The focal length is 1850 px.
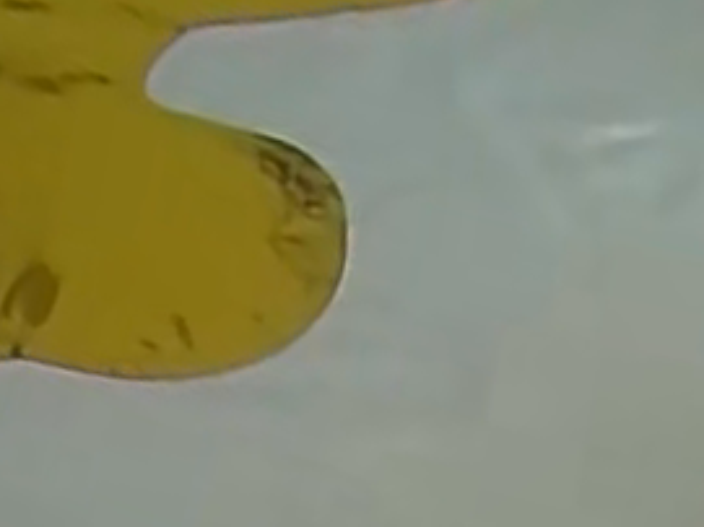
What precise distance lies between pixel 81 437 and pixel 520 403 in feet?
0.334

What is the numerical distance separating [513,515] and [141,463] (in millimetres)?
83

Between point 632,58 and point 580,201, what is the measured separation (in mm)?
62

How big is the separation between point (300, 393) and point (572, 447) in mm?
63

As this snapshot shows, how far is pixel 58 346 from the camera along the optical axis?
0.440 metres

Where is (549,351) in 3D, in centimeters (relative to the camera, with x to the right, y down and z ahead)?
(4.6, 2.1, 44.7)

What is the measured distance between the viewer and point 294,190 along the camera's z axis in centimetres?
47.8

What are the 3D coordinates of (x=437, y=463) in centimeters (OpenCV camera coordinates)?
(1.9, 4.5, 42.0)

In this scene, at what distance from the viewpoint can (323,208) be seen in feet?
1.560

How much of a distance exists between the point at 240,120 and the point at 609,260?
0.357ft

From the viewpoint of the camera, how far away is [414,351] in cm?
44.6

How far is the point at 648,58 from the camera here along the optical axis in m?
0.526

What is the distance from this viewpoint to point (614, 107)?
0.511m

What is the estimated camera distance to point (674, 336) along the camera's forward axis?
17.69 inches

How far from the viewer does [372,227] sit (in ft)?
1.560

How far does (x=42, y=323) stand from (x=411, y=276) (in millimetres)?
92

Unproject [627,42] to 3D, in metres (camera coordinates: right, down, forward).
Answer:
(0.077, -0.062, 0.532)

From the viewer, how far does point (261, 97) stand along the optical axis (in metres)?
0.516
